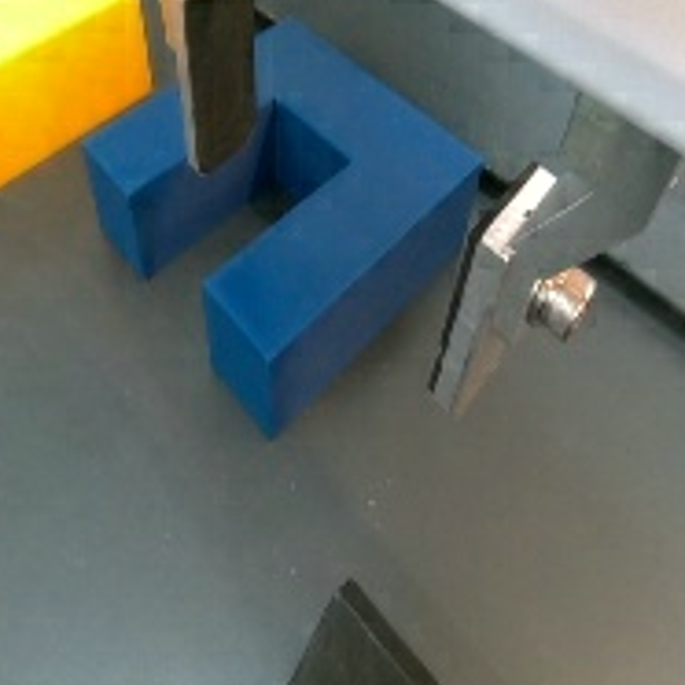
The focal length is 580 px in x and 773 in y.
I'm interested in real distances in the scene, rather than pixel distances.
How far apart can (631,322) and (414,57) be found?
0.120 meters

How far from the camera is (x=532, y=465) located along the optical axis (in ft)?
0.595

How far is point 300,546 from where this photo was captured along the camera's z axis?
161 millimetres

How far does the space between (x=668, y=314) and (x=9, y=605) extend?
0.227 m

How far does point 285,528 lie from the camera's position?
164mm

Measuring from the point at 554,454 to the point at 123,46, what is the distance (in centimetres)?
20.9

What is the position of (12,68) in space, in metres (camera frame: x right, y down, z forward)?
(-0.125, -0.078, 0.209)

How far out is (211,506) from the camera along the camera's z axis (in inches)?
6.49

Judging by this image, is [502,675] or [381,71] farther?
[381,71]

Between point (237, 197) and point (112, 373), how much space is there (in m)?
0.073

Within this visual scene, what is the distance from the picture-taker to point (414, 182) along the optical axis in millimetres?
196

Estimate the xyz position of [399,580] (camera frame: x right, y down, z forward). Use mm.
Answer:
(15, 49, 160)

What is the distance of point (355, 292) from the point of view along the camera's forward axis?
0.577ft

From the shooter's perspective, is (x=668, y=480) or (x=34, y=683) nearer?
(x=34, y=683)

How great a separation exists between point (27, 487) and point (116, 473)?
26mm

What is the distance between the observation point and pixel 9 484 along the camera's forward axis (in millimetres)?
162

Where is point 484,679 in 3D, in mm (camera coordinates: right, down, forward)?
(36, 65, 149)

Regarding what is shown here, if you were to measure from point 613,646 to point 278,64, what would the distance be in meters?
0.184

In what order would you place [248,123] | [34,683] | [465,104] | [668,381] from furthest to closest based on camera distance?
[465,104], [668,381], [248,123], [34,683]

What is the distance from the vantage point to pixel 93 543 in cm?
15.6

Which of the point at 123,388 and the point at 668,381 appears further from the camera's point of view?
the point at 668,381

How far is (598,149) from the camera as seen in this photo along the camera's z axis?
0.097 meters

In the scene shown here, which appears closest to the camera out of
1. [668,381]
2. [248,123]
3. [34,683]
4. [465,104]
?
[34,683]
